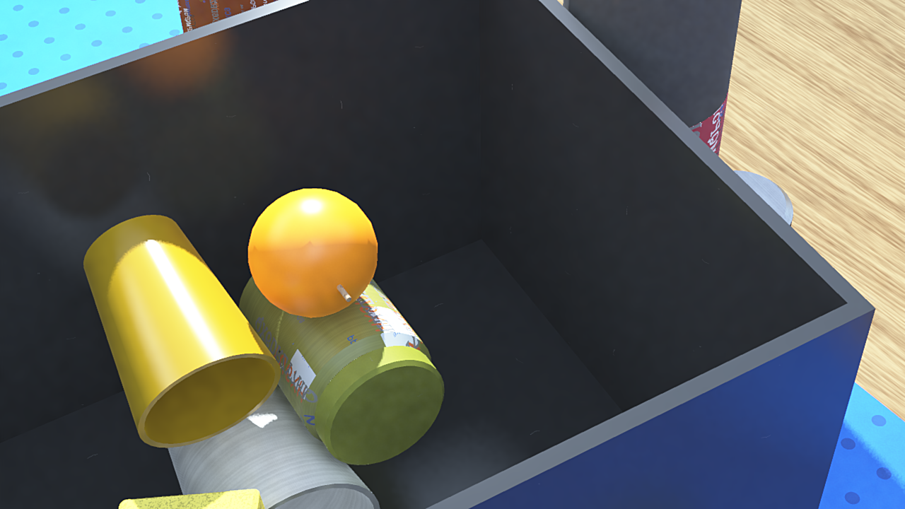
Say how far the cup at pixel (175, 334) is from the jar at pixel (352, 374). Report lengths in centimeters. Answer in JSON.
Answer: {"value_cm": 8.3}
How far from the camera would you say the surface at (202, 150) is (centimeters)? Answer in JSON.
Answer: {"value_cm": 73.5}
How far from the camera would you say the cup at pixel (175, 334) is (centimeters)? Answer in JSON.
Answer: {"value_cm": 65.1}
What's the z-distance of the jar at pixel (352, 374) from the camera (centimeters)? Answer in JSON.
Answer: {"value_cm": 67.3}
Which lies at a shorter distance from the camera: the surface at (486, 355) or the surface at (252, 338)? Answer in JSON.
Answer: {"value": "surface at (252, 338)"}
